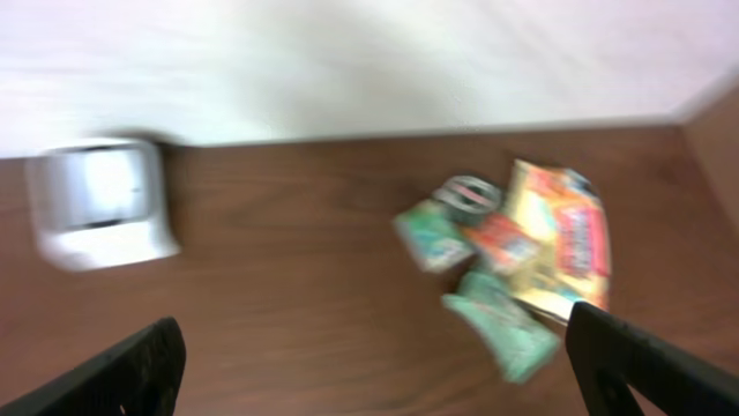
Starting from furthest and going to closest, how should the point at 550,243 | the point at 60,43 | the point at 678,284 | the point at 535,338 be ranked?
the point at 678,284
the point at 550,243
the point at 535,338
the point at 60,43

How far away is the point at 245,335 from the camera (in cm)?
41.6

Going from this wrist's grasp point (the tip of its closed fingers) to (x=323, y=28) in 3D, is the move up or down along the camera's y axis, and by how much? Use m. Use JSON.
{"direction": "up", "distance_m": 0.202}

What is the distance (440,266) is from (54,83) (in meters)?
0.447

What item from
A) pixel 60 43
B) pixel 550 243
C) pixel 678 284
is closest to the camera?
pixel 60 43

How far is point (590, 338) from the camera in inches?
3.32

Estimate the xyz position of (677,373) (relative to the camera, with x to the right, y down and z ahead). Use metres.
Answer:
(0.052, 0.028, 0.062)

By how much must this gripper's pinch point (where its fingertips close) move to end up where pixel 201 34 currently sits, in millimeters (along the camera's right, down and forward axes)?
(-149, -191, 242)

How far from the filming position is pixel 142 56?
1.146 ft

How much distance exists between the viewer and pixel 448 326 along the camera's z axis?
0.440 metres

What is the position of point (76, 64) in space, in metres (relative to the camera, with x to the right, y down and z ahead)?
(-0.271, -0.133, 0.347)

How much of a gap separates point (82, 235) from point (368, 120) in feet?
1.125

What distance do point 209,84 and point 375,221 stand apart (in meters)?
0.248

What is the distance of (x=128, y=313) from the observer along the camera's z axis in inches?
16.29

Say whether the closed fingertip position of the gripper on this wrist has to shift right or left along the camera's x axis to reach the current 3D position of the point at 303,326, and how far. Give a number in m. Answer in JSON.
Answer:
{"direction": "left", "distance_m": 0.071}

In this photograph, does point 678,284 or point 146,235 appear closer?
point 146,235

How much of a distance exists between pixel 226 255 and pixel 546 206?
0.394m

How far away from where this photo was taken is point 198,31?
33.4 cm

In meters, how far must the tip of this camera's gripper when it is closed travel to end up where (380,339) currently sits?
0.353

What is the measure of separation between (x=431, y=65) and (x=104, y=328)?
460 millimetres

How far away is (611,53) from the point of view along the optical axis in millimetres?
436

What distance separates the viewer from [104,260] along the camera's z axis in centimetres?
40.3

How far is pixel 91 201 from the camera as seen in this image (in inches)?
15.01

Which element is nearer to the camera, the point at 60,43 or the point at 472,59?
the point at 60,43

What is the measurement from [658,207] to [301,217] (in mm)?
505

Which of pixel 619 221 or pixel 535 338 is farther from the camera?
pixel 619 221

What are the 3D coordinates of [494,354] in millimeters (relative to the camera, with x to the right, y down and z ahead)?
(149, 171, 432)
